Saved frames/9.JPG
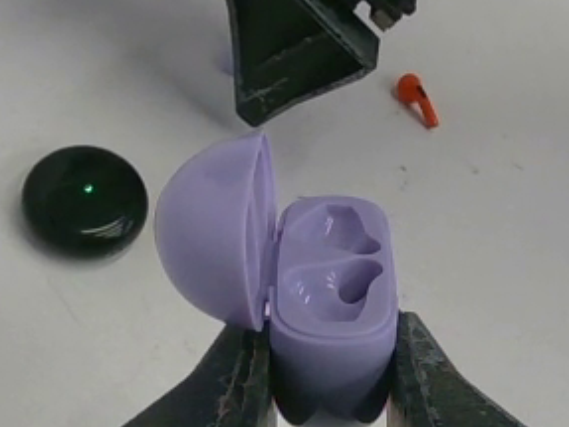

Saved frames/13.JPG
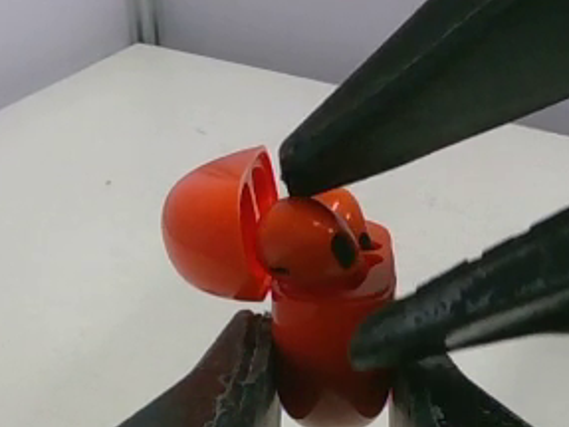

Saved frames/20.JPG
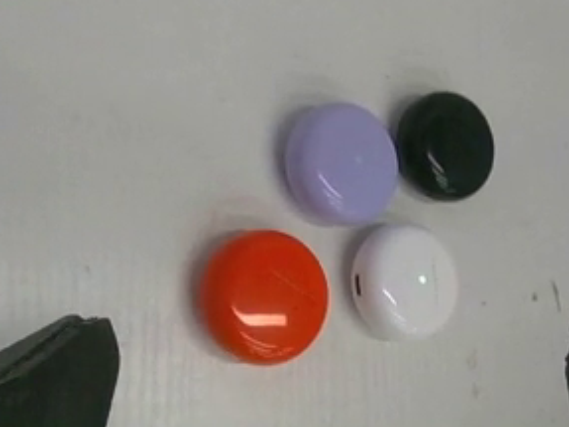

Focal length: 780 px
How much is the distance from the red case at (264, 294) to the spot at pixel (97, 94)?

around 90 mm

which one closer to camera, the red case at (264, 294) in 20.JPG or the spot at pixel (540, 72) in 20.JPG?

the red case at (264, 294) in 20.JPG

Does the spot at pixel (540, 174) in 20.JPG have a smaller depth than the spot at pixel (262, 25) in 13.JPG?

yes

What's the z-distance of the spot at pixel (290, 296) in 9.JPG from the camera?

around 123 mm

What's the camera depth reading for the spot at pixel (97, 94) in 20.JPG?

around 274 mm

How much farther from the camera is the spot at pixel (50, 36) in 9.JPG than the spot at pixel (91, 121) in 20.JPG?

100 mm

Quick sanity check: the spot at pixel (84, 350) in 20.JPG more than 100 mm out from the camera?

yes

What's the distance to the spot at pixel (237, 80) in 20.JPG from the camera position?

around 303 mm

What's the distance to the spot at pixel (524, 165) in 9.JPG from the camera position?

around 423 mm

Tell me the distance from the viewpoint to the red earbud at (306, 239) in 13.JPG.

around 116 mm

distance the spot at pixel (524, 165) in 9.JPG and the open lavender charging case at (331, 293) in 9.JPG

around 325 mm

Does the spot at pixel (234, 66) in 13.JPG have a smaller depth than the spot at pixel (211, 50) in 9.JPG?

no

